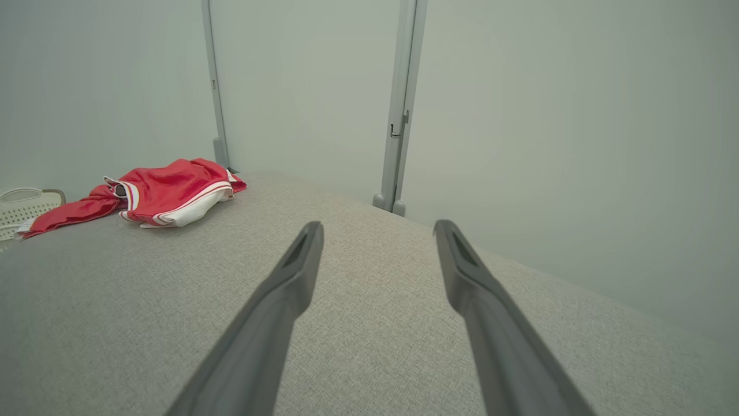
### How far away does the partition post at [399, 115] sit from the point where this was shot? Roughly is fine.
~29 inches.

### How far is the garment at [156, 193] from where the picture was taken? Roughly is fine.
~16 inches.

### Quick one: how much further out is the surface at [585, 82] than the surface at [445, 357]? Roughly is fine.
~10 inches.

### What depth would a depth sensor at the camera report for the surface at [142, 243]? Roughly is fine.
~14 inches.

### If I'm looking through this camera, how far away is the surface at [75, 305]? Roughly is fine.
~11 inches.

### Tell me the distance between the camera and the surface at [397, 370]. Roughly is fine.
~9 inches.

### Can you measure the partition post at [399, 115] to the garment at [156, 193]? Roughly is fine.
~22 inches.

